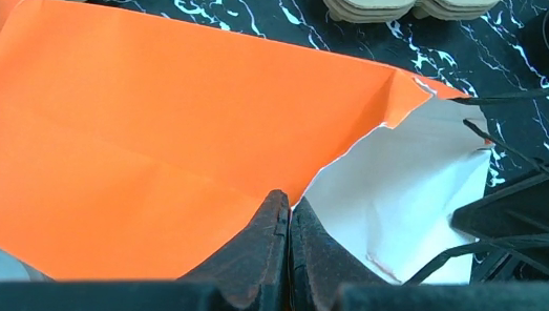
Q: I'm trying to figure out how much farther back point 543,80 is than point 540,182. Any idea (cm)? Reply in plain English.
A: About 30.7 cm further away.
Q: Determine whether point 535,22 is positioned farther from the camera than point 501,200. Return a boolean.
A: True
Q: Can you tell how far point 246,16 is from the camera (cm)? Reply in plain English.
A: Somewhere near 48.5 cm.
